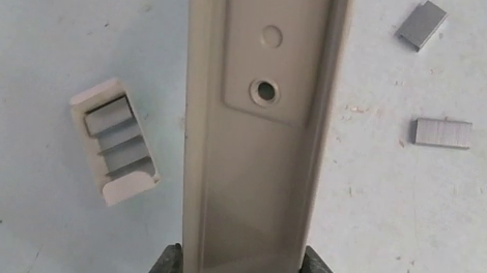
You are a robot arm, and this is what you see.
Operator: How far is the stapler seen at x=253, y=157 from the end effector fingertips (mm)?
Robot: ~47 mm
